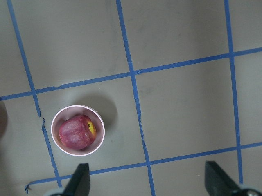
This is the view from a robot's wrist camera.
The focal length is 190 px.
How far away from the fingertips is the apple at column 75, row 131, in inches?
Answer: 12
